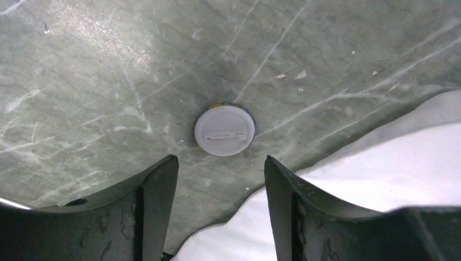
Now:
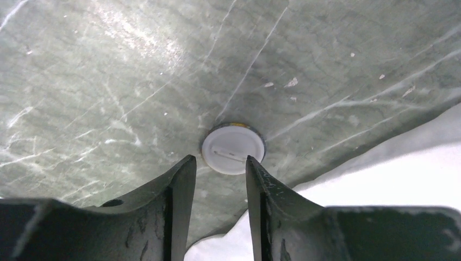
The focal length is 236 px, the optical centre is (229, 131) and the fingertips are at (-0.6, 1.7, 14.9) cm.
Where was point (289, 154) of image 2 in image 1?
[291, 142]
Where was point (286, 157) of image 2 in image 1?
[288, 145]
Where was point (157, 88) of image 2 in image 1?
[176, 75]
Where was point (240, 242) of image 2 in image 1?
[239, 231]
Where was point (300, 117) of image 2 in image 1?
[304, 107]
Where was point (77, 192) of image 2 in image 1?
[74, 184]
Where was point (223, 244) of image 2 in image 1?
[222, 235]
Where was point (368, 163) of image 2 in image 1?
[363, 147]
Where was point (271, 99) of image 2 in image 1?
[281, 90]
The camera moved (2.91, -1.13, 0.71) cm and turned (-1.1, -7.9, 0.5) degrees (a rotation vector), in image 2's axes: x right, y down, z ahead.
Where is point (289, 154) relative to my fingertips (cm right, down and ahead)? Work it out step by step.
In image 1: (291, 142)
Lens distortion: small
Without the rotation = (291, 142) rotated by (1.1, 7.9, -0.5) degrees = (327, 137)
Parallax in x = 327 - 289 = 38 px
Pixels from centre = 327 - 229 = 98 px
Depth = (focal length * move right - pixels from centre * move ahead) / parallax = (236 * 2.91 - 98 * 0.71) / 38 = (686.76 - 69.58) / 38 = 617.18 / 38 = 16.2 cm
Right of the camera = (x - centre x) * depth / focal length = (289 - 229) * 16.2 / 236 = 4.1 cm
Down from the camera = (y - centre y) * depth / focal length = (154 - 131) * 16.2 / 236 = 1.6 cm
From the fingertips = (right, down, depth) - fingertips = (4.1, 1.6, 16.2) - (-0.6, 1.7, 14.9) = (4.7, -0.1, 1.3) cm
Would the fingertips close on that exact spot? maybe
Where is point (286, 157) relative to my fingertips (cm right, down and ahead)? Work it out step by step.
In image 1: (288, 145)
Lens distortion: small
Without the rotation = (288, 145) rotated by (1.1, 7.9, -0.5) degrees = (324, 140)
Parallax in x = 324 - 286 = 38 px
Pixels from centre = 324 - 229 = 95 px
Depth = (focal length * move right - pixels from centre * move ahead) / parallax = (236 * 2.91 - 95 * 0.71) / 38 = (686.76 - 67.45) / 38 = 619.31 / 38 = 16.3 cm
Right of the camera = (x - centre x) * depth / focal length = (286 - 229) * 16.3 / 236 = 3.9 cm
Down from the camera = (y - centre y) * depth / focal length = (157 - 131) * 16.3 / 236 = 1.8 cm
From the fingertips = (right, down, depth) - fingertips = (3.9, 1.8, 16.3) - (-0.6, 1.7, 14.9) = (4.5, 0.1, 1.4) cm
Would the fingertips close on that exact spot? maybe
